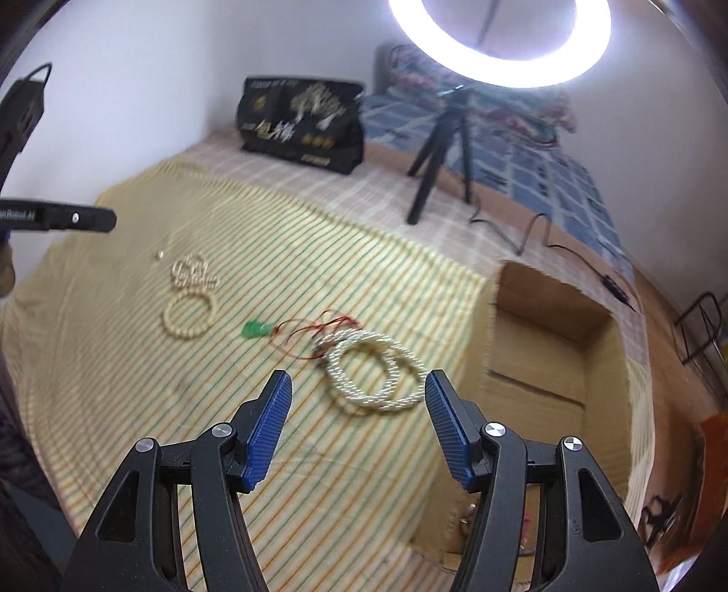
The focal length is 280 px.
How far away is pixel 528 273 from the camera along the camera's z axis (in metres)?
0.236

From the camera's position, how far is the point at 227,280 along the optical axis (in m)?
0.264

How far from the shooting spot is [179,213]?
0.315 m

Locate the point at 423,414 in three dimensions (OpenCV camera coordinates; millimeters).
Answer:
(52, 89, 208)

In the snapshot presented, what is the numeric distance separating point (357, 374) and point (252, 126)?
17.53 inches

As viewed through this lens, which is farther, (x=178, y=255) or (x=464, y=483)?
(x=178, y=255)

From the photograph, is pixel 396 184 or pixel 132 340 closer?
pixel 132 340

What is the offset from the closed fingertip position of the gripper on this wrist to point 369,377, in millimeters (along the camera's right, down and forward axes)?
(8, 24, 94)

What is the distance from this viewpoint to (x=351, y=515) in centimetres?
15.7

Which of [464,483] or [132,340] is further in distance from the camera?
[132,340]

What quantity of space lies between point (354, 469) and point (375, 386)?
0.070 meters

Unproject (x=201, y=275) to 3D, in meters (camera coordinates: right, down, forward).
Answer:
(-0.165, -0.029, 0.263)

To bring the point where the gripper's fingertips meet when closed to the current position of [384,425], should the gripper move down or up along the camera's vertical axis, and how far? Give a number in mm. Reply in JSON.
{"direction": "down", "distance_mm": 57}

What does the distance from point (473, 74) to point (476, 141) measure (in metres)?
0.555

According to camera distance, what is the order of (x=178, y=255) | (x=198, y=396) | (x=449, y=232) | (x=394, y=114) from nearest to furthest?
(x=198, y=396) < (x=178, y=255) < (x=449, y=232) < (x=394, y=114)

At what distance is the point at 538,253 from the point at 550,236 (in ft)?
0.269

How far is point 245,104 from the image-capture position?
1.238ft

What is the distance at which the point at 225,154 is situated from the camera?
42.9 centimetres

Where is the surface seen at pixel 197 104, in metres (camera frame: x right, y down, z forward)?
(-0.333, -0.411, 0.400)

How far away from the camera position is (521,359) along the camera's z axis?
0.783 feet

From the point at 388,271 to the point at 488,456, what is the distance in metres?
0.239

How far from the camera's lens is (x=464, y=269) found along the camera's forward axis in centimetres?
30.5

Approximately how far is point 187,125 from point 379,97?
2.503 feet

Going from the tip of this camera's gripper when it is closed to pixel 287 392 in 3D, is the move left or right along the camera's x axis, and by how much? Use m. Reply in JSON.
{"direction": "left", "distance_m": 0.029}

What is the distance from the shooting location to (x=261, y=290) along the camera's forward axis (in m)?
0.262

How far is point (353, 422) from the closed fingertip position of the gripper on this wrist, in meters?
0.089

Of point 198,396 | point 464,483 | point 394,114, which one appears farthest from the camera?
point 394,114
